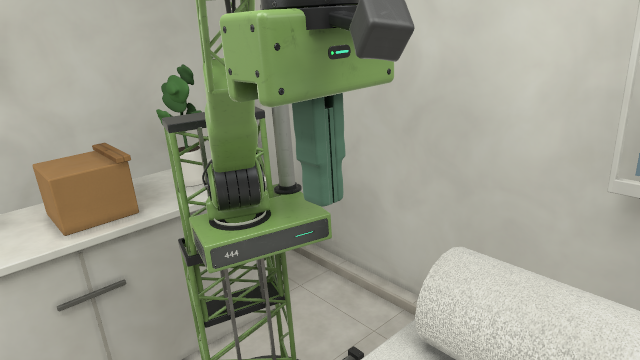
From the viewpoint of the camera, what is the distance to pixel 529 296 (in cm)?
90.7

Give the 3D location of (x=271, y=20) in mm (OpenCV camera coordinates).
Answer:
(-26, -86, 238)

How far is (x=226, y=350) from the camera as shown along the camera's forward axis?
5.279 feet

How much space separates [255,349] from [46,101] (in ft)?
5.655

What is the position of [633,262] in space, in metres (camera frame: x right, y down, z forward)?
(1.157, 0.304, 1.627)

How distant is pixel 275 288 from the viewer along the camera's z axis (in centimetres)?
154.6

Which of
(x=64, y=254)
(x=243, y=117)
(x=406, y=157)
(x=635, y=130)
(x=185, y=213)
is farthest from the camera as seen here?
(x=406, y=157)

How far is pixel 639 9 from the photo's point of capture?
4.274 feet

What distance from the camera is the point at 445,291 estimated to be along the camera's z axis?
1.002 metres

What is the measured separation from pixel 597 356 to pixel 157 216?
63.80 inches

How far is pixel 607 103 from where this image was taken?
1.551 meters

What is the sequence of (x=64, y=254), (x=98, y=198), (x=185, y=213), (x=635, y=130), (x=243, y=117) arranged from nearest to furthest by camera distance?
(x=243, y=117)
(x=185, y=213)
(x=635, y=130)
(x=64, y=254)
(x=98, y=198)

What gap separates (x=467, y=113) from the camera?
1972 mm

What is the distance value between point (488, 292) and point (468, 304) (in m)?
0.050

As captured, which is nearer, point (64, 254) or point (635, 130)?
point (635, 130)

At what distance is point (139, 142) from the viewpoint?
275.5 centimetres

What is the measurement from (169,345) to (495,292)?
5.473ft

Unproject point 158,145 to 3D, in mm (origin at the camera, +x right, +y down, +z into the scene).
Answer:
(-1040, -222, 2839)

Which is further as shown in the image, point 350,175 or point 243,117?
point 350,175

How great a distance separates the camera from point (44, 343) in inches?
67.39

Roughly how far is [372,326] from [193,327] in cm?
90.3

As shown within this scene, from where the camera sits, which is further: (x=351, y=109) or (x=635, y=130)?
(x=351, y=109)

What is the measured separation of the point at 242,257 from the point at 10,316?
3.568 ft
